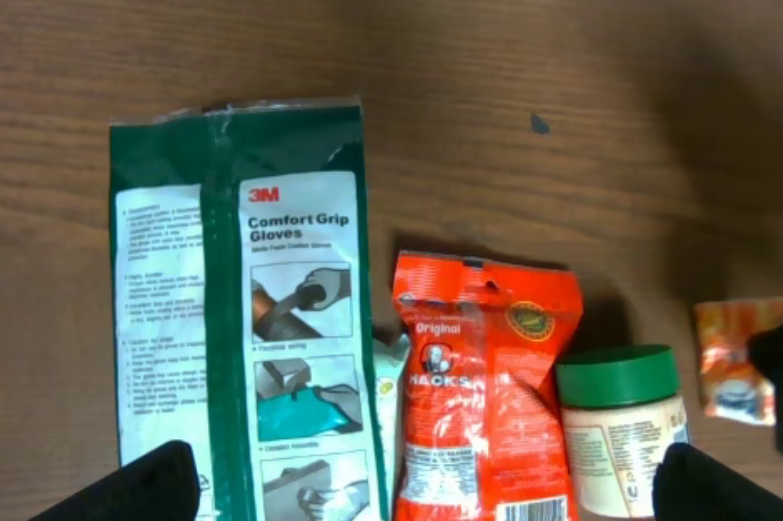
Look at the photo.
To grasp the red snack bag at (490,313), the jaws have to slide right.
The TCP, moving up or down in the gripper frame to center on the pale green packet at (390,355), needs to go 9.1 cm down.
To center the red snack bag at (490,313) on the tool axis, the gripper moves 3.8 cm right and 7.7 cm down.
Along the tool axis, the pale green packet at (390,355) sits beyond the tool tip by 17.4 cm.
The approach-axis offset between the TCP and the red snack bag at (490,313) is 19.3 cm.
